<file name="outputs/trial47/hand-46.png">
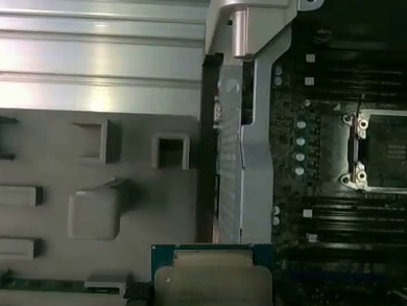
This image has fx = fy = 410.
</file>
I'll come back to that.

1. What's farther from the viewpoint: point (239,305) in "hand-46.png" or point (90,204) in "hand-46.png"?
Point (90,204) in "hand-46.png" is further away.
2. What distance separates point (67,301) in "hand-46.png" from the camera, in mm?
376 mm from the camera.
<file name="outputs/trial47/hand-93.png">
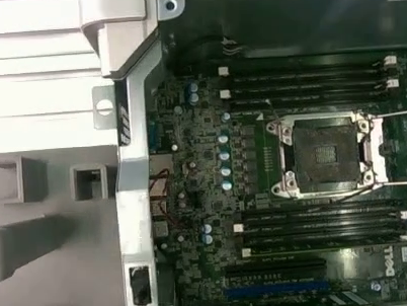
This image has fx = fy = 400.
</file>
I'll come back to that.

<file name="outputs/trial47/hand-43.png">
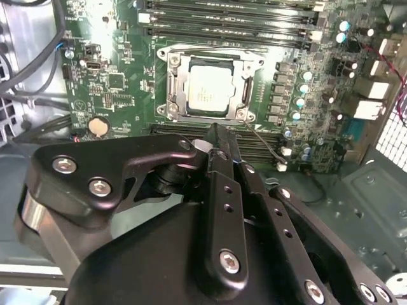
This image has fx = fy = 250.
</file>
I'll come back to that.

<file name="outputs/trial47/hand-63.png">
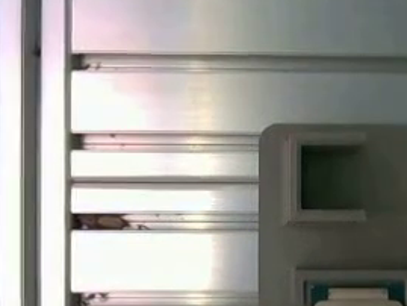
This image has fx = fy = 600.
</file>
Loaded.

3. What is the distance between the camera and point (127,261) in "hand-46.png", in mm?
The camera is 380 mm from point (127,261) in "hand-46.png".
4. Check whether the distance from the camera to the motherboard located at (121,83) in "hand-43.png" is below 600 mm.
yes
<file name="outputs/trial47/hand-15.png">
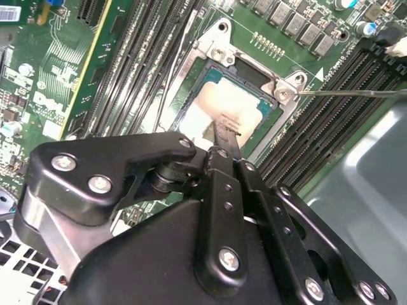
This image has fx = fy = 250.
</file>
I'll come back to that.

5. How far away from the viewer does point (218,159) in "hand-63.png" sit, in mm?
Its depth is about 303 mm.
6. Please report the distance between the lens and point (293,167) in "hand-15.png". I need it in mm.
It's about 184 mm away.
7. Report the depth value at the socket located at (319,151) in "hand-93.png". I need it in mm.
Around 362 mm.
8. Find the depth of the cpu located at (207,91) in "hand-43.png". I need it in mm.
247 mm from the camera.
